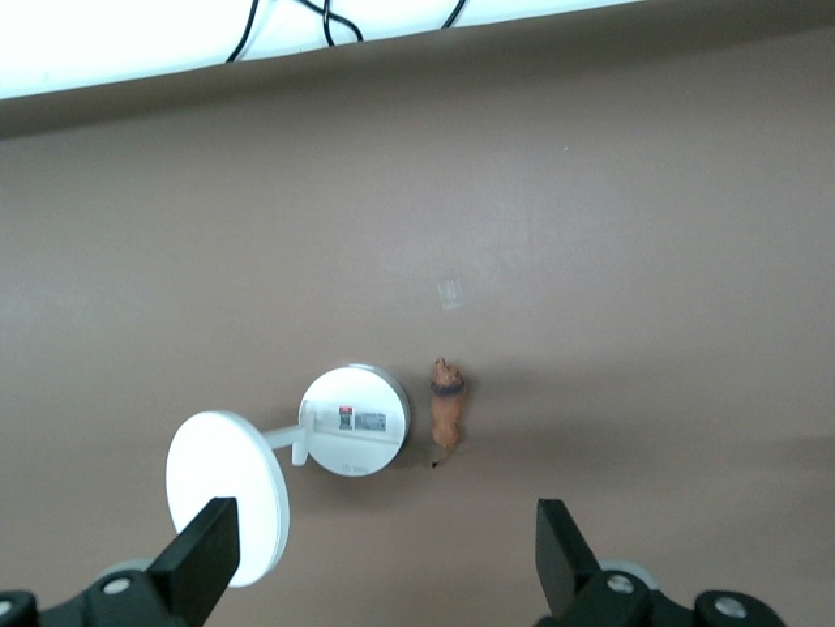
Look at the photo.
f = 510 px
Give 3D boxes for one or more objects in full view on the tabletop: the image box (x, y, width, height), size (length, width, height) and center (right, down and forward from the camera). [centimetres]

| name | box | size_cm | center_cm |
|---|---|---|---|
| brown toy dog | [431, 358, 35, 110] | [11.0, 3.2, 7.3] | [3.2, 10.0, 51.9] |

